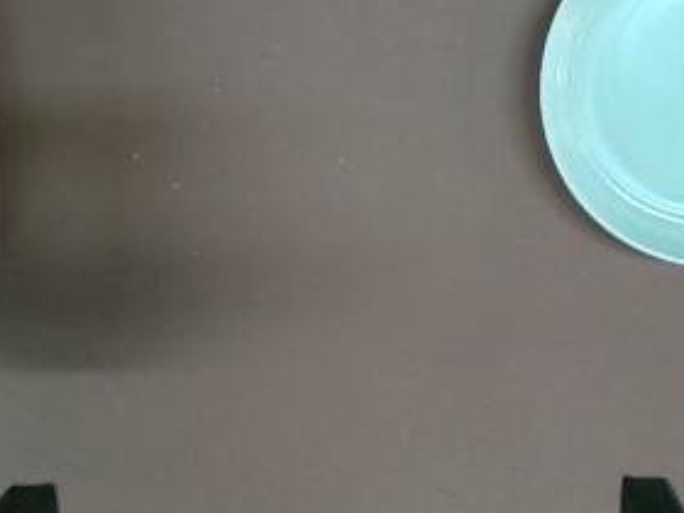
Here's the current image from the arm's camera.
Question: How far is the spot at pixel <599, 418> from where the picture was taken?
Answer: Around 56.2 cm

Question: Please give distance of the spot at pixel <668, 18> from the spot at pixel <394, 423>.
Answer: Around 28.0 cm

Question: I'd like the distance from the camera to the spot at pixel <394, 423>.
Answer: Around 57.4 cm

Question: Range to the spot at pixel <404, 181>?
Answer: Around 52.8 cm

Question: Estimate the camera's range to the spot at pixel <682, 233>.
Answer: Around 50.9 cm

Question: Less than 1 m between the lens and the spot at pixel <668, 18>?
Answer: Yes

